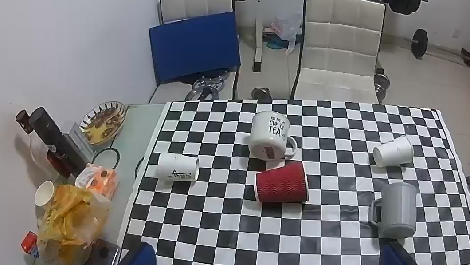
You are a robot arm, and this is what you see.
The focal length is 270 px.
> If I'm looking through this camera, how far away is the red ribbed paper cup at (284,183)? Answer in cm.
The depth is 54 centimeters.
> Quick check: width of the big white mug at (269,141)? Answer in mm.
Approximately 87 millimeters.
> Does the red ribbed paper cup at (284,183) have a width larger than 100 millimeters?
no
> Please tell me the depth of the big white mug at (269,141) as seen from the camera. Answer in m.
0.59 meters, roughly.
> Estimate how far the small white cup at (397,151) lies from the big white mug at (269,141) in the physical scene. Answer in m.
Roughly 0.31 meters in a straight line.
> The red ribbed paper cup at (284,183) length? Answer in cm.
I'd put the red ribbed paper cup at (284,183) at 10 centimeters.
